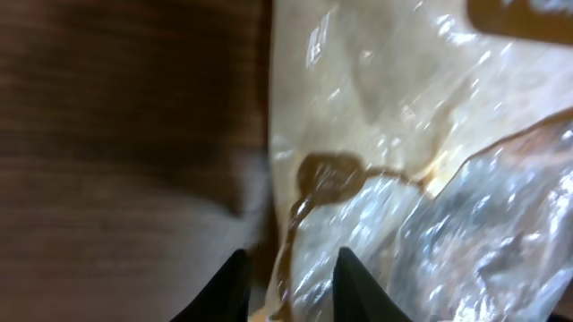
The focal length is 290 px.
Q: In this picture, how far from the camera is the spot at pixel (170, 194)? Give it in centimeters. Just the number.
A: 9.9
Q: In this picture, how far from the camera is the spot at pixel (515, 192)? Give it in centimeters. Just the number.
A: 13.0
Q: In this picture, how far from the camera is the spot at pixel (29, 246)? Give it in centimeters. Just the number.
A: 9.8
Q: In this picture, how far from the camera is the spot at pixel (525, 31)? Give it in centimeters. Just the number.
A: 9.3
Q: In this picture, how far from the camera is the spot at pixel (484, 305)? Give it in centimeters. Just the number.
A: 15.1
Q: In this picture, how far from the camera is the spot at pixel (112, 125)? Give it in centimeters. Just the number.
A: 8.6
